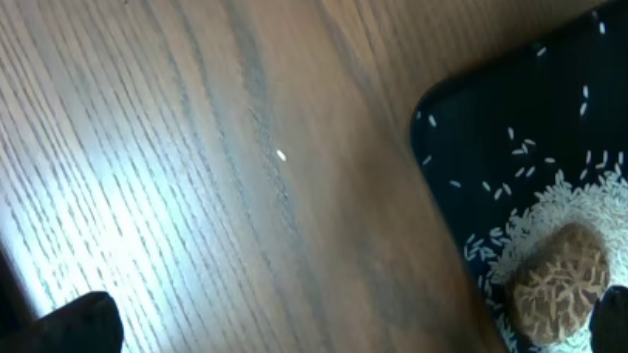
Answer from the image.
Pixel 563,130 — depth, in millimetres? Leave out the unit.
263
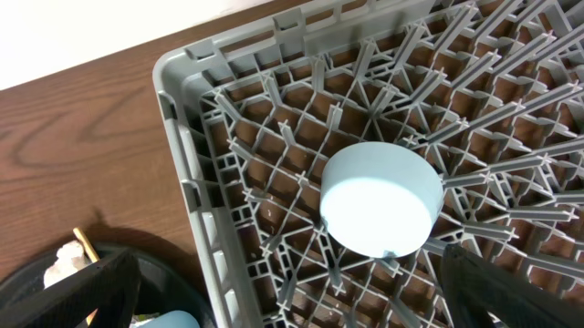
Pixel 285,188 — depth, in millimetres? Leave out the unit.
365
